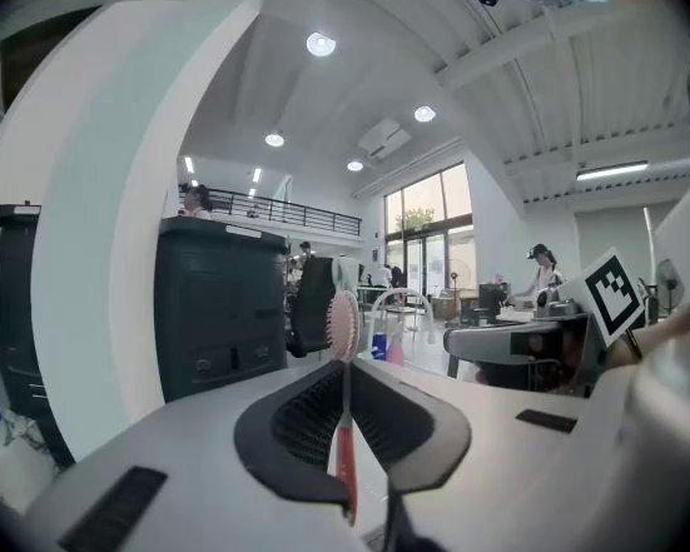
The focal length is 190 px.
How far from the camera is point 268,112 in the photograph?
3773 mm

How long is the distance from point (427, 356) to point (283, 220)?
551.8 cm

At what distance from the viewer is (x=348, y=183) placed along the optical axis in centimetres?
695.4

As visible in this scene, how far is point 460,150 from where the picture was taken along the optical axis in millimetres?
4219

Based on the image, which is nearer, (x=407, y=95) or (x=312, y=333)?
(x=312, y=333)

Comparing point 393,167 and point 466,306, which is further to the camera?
point 393,167

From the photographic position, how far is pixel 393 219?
21.656ft

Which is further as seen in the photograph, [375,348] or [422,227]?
[422,227]

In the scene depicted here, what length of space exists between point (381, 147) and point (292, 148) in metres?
2.847

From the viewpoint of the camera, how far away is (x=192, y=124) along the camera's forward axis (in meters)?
3.401

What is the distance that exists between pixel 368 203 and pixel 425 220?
8.278 ft

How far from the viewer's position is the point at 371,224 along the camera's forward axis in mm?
7014

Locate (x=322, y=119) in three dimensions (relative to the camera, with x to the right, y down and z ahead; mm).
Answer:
(-622, -4322, 4216)

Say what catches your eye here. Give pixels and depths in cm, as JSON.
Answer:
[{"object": "toothbrush", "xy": [345, 319], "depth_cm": 10.8}]

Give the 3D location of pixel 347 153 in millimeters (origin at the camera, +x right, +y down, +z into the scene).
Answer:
(90, -4133, 5603)

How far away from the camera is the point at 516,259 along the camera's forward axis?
128.27 inches

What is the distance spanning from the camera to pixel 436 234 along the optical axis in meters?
5.239

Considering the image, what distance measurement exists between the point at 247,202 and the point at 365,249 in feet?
14.792
